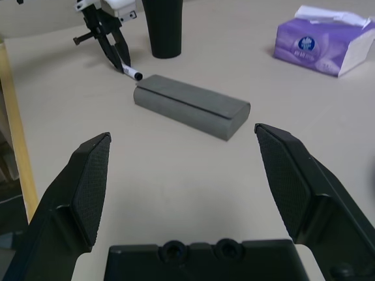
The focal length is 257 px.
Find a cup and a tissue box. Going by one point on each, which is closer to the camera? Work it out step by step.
Cup: pixel (164, 21), depth ≈ 47.1 cm
Tissue box: pixel (323, 39), depth ≈ 39.4 cm
Comparison: 39.4 < 47.1
Closer: tissue box
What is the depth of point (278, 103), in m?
0.36
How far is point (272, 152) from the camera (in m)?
0.11
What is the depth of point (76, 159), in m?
0.10
